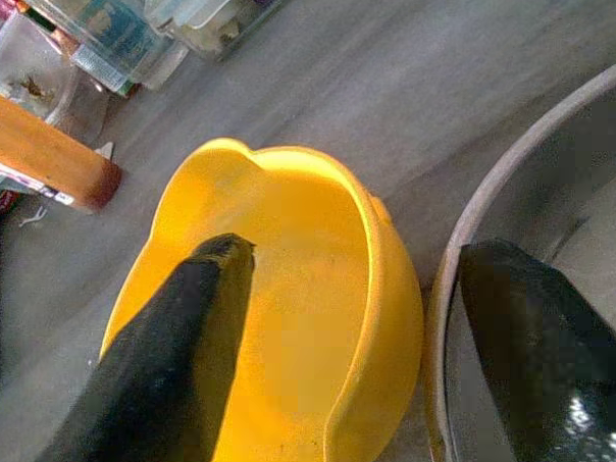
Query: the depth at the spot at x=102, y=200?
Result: Somewhere near 0.353 meters.
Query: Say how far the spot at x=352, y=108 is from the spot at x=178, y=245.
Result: approx 0.107 meters
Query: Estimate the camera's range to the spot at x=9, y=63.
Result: Around 0.407 meters.
